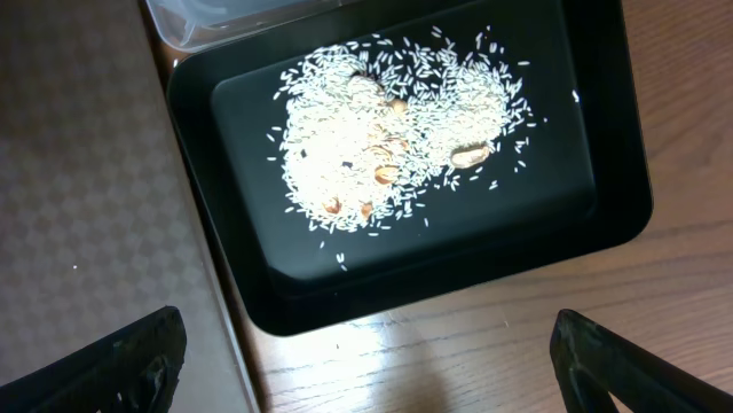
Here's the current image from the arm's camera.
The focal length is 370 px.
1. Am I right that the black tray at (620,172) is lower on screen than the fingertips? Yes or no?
no
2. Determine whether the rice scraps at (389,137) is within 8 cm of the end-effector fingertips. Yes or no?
no
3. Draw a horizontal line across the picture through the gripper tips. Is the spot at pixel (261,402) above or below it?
below
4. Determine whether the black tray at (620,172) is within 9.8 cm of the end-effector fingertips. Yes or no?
no
